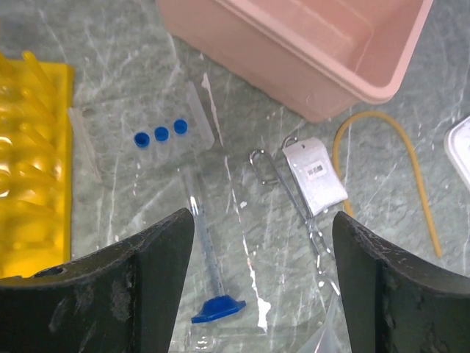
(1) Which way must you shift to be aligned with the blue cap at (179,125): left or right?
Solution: left
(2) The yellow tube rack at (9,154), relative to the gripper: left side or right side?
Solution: left
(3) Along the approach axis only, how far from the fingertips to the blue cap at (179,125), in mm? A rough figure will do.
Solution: 148
